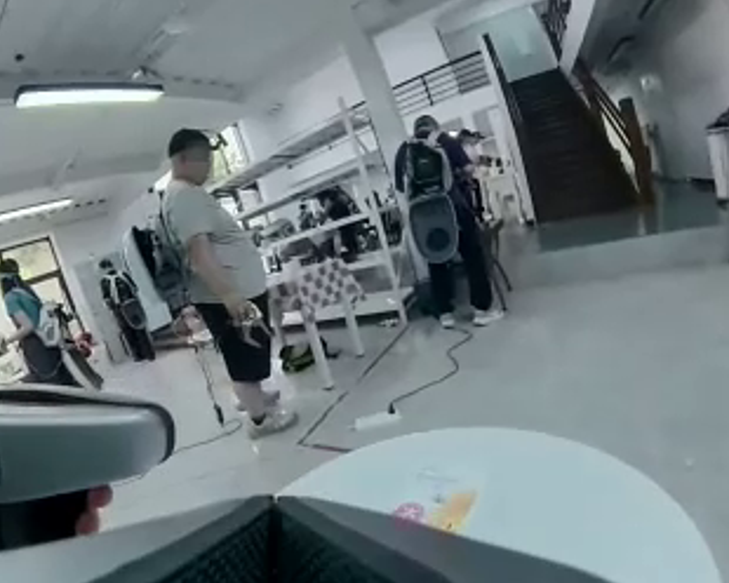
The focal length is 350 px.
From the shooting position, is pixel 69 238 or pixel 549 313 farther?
pixel 69 238

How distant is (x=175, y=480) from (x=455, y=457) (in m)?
1.804

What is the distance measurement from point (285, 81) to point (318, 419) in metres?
3.376

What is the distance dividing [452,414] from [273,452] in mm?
935

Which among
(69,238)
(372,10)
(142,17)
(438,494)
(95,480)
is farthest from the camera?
(69,238)

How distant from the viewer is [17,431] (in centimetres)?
7.7

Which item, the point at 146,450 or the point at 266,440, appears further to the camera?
the point at 266,440

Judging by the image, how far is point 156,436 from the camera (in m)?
0.111

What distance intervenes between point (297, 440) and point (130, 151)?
4.153 metres

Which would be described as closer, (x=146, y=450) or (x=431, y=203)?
(x=146, y=450)

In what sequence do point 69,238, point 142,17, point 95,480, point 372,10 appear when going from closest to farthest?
point 95,480, point 142,17, point 372,10, point 69,238

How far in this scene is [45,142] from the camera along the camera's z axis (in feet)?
8.299

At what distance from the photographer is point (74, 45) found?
1738 millimetres

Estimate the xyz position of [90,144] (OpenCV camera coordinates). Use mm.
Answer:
(-2931, -1733, 3087)

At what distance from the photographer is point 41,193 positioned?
124.81 inches

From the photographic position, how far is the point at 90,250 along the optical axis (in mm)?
3833

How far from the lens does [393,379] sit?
218.9 cm

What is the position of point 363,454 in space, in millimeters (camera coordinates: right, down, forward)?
(5, 237, 492)

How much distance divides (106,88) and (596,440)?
3429mm

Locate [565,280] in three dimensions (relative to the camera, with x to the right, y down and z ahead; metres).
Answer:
(1.745, -0.109, 3.032)

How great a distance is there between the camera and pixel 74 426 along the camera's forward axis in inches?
3.57

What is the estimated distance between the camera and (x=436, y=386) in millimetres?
1992

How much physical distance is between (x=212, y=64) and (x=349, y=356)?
2.995 metres
